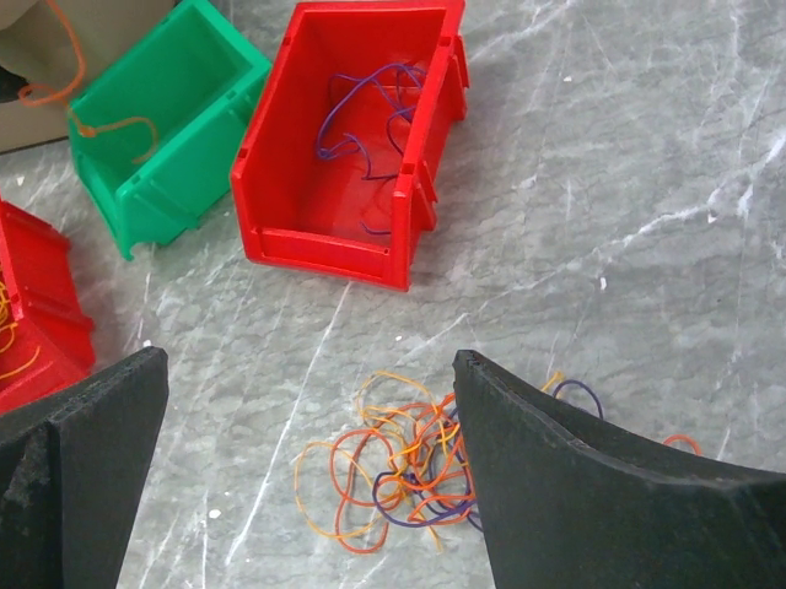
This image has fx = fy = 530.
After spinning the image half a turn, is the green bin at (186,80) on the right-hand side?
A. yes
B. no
A
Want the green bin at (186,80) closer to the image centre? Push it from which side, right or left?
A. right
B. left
B
